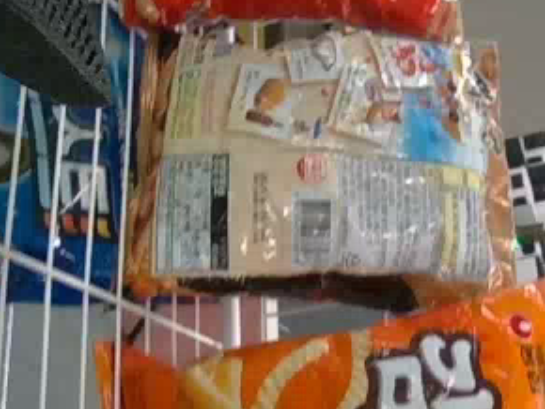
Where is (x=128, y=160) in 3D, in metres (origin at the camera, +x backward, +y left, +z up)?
(-0.449, 0.080, 0.024)

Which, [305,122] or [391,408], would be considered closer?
[391,408]

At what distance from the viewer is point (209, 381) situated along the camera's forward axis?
0.328m

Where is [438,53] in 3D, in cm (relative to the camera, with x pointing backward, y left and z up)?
(-41.3, -9.3, 8.4)

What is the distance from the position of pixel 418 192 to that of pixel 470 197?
31mm

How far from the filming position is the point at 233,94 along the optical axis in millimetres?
388

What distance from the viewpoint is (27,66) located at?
0.157m

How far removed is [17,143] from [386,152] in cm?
20.6

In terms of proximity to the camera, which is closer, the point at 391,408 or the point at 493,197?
the point at 391,408

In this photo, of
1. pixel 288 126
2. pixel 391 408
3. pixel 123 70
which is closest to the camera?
pixel 391 408

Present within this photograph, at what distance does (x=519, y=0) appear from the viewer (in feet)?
6.188

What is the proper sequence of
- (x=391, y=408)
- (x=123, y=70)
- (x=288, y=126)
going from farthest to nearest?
(x=123, y=70)
(x=288, y=126)
(x=391, y=408)

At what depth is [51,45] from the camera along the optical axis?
149 mm

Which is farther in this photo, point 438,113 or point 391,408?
point 438,113

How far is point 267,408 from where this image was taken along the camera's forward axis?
31.8 cm

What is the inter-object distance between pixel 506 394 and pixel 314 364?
3.54 inches

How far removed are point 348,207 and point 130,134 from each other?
0.152 meters

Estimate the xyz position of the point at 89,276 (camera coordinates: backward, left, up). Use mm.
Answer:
(-426, 98, -41)

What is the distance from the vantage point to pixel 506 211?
15.80 inches

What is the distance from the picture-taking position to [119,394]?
347 millimetres

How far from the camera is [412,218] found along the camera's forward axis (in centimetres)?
37.3

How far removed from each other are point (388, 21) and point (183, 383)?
24.9 centimetres

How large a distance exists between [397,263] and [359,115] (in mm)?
79
